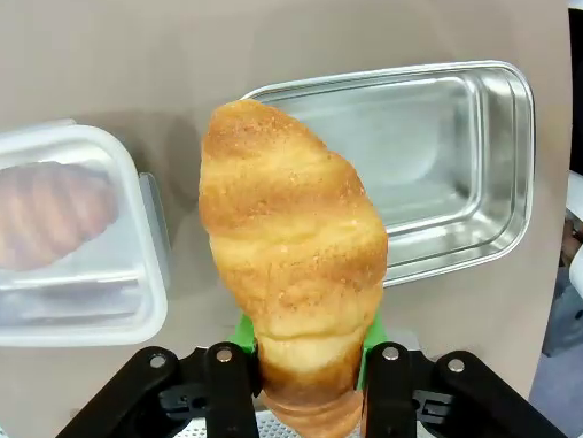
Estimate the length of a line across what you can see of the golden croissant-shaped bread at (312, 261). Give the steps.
Physical span ≈ 4.5 cm
Edges: (232, 291), (385, 235)
Apparent span = sqrt((385 - 232)^2 + (291 - 235)^2) = 163 px
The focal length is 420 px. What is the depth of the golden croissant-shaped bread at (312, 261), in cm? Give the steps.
Depth = focal length * physical span / apparent span = 420 * 4.5 / 163 = 11.6 cm
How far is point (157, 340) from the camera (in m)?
0.298
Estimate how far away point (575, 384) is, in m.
1.507
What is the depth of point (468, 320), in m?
0.336
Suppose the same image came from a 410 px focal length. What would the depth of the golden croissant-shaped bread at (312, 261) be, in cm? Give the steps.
Depth = focal length * physical span / apparent span = 410 * 4.5 / 163 = 11.3 cm
